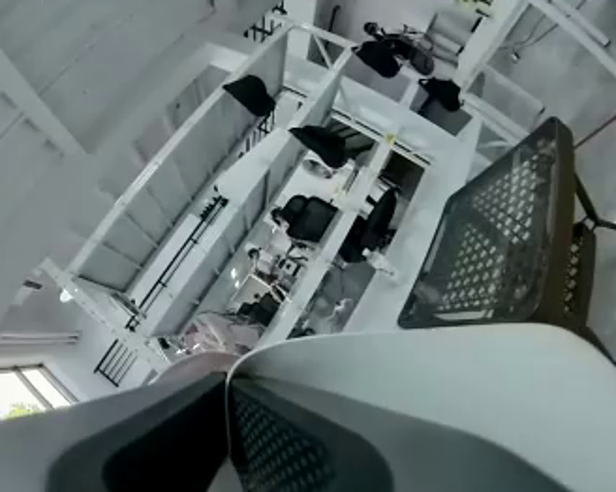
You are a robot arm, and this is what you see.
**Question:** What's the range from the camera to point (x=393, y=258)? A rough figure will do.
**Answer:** about 1.6 m

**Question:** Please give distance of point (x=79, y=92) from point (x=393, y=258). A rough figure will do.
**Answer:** about 2.1 m

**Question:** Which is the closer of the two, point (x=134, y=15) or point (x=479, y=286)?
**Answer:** point (x=479, y=286)

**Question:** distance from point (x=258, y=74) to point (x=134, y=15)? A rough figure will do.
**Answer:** about 1.0 m

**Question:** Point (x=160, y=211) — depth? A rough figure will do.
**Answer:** about 1.3 m

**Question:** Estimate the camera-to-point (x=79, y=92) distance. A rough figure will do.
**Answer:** about 1.3 m

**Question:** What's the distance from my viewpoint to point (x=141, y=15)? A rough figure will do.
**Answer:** about 1.4 m

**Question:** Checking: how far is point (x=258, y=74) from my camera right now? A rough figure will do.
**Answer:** about 1.5 m

